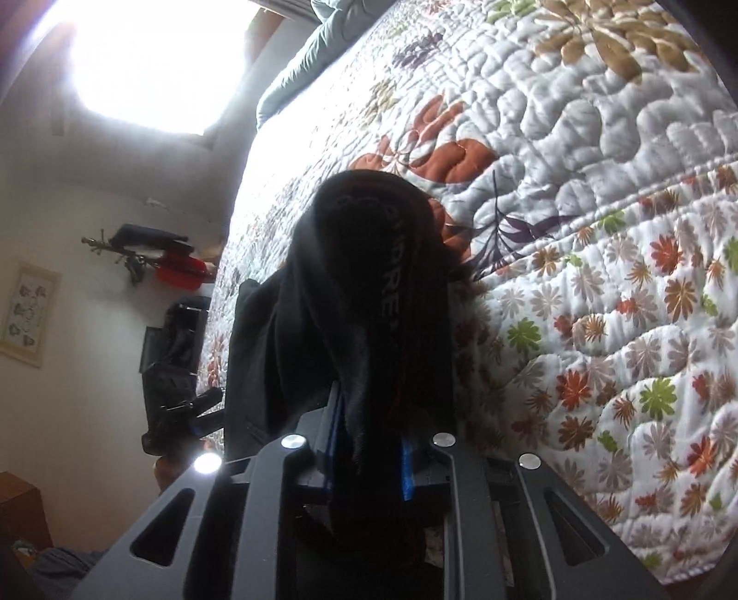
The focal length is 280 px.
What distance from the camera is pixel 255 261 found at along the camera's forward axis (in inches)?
19.77

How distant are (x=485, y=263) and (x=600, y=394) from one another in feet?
0.251

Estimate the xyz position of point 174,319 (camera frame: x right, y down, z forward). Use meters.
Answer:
(-1.563, 0.037, 1.878)

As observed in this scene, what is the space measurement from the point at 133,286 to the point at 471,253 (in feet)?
9.841

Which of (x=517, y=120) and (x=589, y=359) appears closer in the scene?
(x=589, y=359)

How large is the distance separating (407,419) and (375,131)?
0.812 ft

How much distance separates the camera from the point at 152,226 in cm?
227.5

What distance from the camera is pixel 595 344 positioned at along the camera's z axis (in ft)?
0.250

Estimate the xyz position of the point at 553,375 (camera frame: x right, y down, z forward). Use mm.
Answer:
(68, 23, 87)

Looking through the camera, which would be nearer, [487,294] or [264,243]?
[487,294]

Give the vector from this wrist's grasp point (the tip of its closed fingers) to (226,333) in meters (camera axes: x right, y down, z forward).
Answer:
(-0.334, 0.006, 0.468)

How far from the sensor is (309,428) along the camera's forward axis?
86 millimetres

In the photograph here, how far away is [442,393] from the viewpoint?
0.113 meters

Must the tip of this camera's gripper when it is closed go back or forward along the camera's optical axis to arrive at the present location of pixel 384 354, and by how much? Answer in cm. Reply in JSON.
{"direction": "back", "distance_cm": 3.4}

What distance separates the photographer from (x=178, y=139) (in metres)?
1.778

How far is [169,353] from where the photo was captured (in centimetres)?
179.4

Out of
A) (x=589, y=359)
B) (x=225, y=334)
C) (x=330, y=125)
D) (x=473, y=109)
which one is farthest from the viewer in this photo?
(x=225, y=334)

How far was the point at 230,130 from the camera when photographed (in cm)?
183.8

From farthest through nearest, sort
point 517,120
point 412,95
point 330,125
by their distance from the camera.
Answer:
point 330,125 > point 412,95 > point 517,120

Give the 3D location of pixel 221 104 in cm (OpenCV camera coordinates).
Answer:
(-119.8, -169.6, 157.3)

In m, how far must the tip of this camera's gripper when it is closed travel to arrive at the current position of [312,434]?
0.051

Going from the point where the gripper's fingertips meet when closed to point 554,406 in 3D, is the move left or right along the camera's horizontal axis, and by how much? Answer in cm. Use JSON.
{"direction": "right", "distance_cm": 6.6}

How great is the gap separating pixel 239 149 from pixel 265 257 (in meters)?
2.356

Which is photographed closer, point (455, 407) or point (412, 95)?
point (455, 407)

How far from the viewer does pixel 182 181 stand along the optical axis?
2236mm

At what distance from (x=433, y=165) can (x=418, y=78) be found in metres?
0.126

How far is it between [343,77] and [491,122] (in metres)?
0.520
